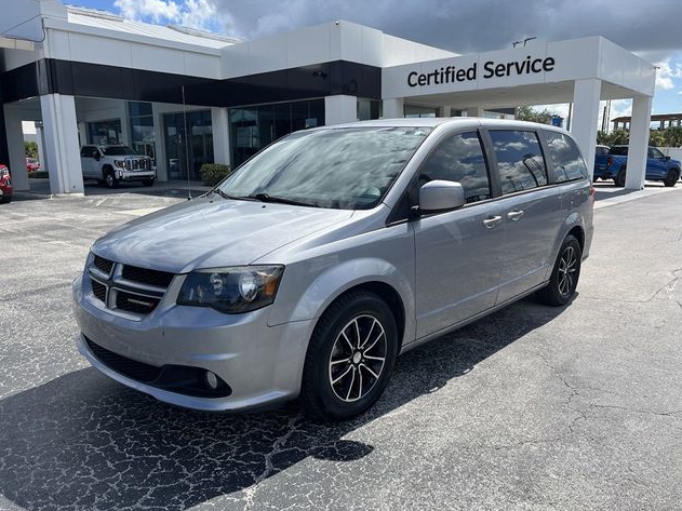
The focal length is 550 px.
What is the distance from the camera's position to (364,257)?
3.30 metres

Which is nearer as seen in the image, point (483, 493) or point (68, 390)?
point (483, 493)

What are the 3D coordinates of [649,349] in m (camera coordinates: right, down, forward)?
(2.60, 0.79, 4.68)

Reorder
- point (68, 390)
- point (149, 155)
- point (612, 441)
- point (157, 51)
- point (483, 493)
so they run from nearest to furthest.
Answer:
point (483, 493) < point (612, 441) < point (68, 390) < point (157, 51) < point (149, 155)

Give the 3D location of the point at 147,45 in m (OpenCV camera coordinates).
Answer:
(-7.64, -8.29, 21.88)

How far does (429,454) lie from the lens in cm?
305

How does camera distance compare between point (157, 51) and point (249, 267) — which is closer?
point (249, 267)

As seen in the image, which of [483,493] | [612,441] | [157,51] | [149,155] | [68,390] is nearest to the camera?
[483,493]

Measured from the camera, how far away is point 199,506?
263 centimetres

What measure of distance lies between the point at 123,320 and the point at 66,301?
3.47 m

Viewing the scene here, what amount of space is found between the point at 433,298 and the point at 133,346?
198 cm

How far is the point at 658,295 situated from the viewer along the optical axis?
6396 millimetres

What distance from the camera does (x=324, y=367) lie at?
3142 millimetres

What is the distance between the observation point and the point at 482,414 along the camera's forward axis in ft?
11.5

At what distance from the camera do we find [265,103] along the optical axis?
2343 centimetres

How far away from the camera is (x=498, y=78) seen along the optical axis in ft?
62.7

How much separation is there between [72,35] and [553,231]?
19.8 meters

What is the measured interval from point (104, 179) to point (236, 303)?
80.7 ft

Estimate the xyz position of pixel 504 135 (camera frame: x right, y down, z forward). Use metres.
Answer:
(1.40, -1.03, 4.75)

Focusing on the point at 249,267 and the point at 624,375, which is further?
the point at 624,375

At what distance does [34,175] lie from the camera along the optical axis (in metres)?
33.4

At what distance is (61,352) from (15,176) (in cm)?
2274

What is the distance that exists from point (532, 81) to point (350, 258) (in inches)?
682
